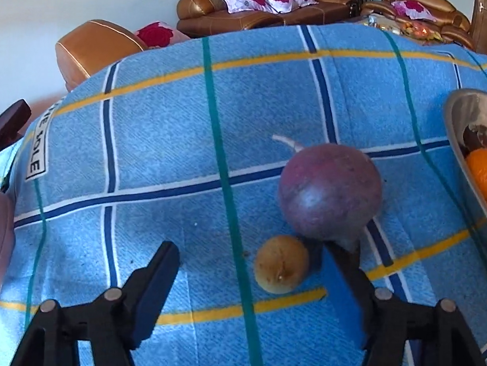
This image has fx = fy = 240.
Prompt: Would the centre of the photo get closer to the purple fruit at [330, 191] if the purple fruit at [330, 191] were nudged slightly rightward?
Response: No

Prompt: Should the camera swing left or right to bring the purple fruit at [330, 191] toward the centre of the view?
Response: Right

